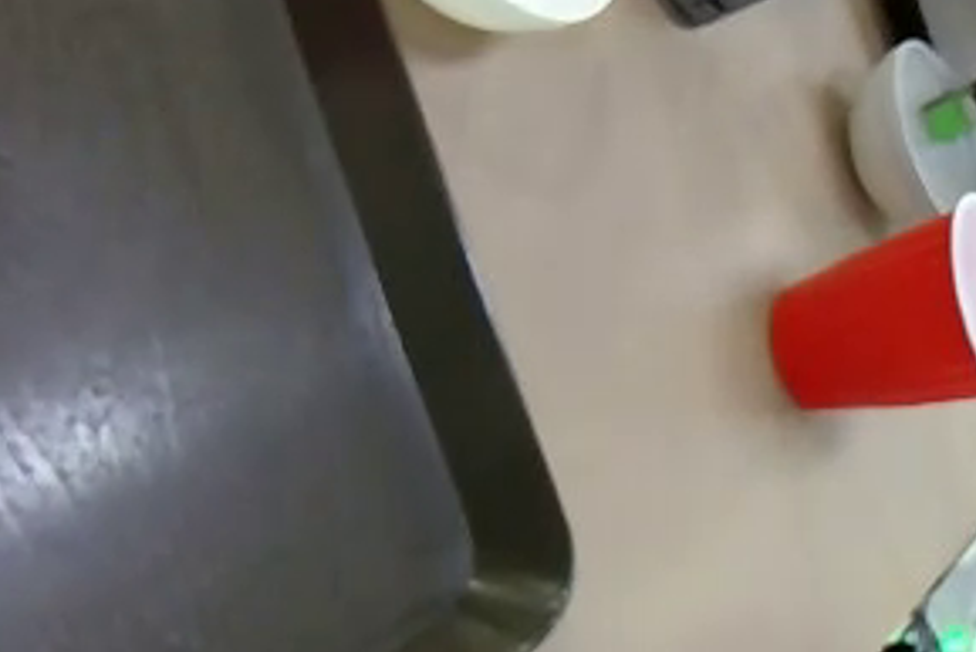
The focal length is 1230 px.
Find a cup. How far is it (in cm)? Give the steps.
Location: (923, 319)
Endpoints: (904, 236), (908, 405)
Size in the image = sqrt((908 - 904)**2 + (405 - 236)**2) = 169 px
True size ~ 7.6 cm
Distance = focal length * true size / size in the image = 1230 * 7.6 / 169 = 55.3 cm
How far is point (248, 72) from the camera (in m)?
0.35
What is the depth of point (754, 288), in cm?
58.0
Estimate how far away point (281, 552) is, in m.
0.33
